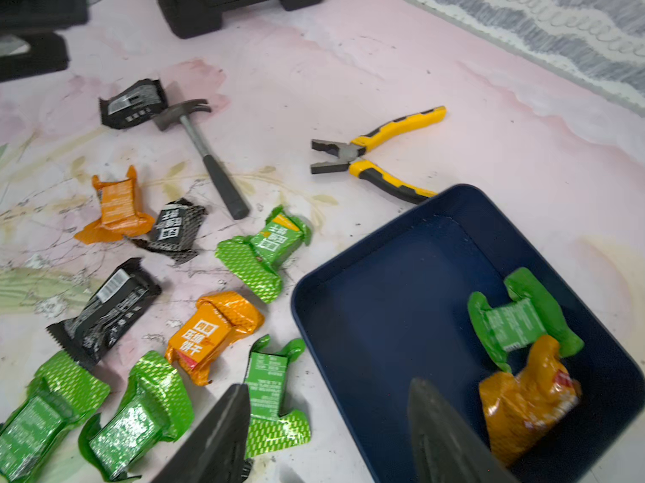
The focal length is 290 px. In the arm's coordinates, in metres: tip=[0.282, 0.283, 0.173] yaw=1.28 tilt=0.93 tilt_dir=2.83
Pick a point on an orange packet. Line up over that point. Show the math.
Orange packet: at (227, 319)
Where the gripper would land: (322, 394)
Error right in the picture ≈ -0.082 m
Error up in the picture ≈ 0.053 m
Picture right, in the arm's axes = (cos(yaw), sin(yaw)) = (cos(1.28), sin(1.28)) = (0.287, 0.958)
Picture up, in the arm's axes = (-sin(yaw), cos(yaw)) = (-0.958, 0.287)
Move = error right × picture right + error up × picture up = -0.082 × (0.287, 0.958) + 0.053 × (-0.958, 0.287) = (-0.074, -0.063) m
New position = tip + move = (0.282, 0.283) + (-0.074, -0.063) = (0.208, 0.220) m
Distance to move = √((-0.074)² + (-0.063)²) = 0.097 m
Lined up to begin with (within 0.02 m)? 0.097 ≥ 0.02, so no
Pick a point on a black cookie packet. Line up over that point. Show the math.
Black cookie packet: at (173, 232)
Where the gripper would land: (322, 394)
Error right in the picture ≈ -0.141 m
Error up in the picture ≈ 0.126 m
Picture right, in the arm's axes = (cos(yaw), sin(yaw)) = (cos(1.28), sin(1.28)) = (0.287, 0.958)
Picture up, in the arm's axes = (-sin(yaw), cos(yaw)) = (-0.958, 0.287)
Move = error right × picture right + error up × picture up = -0.141 × (0.287, 0.958) + 0.126 × (-0.958, 0.287) = (-0.161, -0.099) m
New position = tip + move = (0.282, 0.283) + (-0.161, -0.099) = (0.121, 0.184) m
Distance to move = √((-0.161)² + (-0.099)²) = 0.189 m
Lined up to begin with (within 0.02 m)? 0.189 ≥ 0.02, so no
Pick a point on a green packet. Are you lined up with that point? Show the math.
Green packet: at (66, 393)
Where the gripper would land: (322, 394)
Error right in the picture ≈ -0.205 m
Error up in the picture ≈ -0.001 m
Picture right, in the arm's axes = (cos(yaw), sin(yaw)) = (cos(1.28), sin(1.28)) = (0.287, 0.958)
Picture up, in the arm's axes = (-sin(yaw), cos(yaw)) = (-0.958, 0.287)
Move = error right × picture right + error up × picture up = -0.205 × (0.287, 0.958) + (-0.001) × (-0.958, 0.287) = (-0.058, -0.197) m
New position = tip + move = (0.282, 0.283) + (-0.058, -0.197) = (0.224, 0.086) m
Distance to move = √((-0.058)² + (-0.197)²) = 0.205 m
Lined up (within 0.02 m)? 0.205 ≥ 0.02, so no
